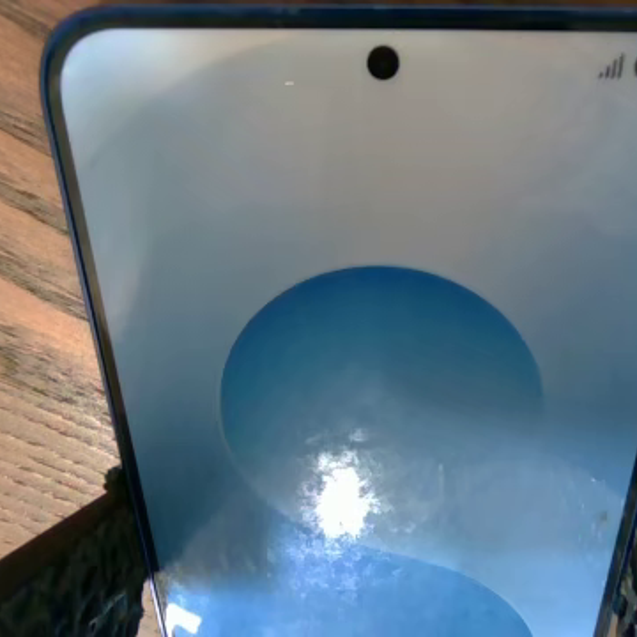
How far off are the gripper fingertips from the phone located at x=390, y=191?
About 5.7 centimetres
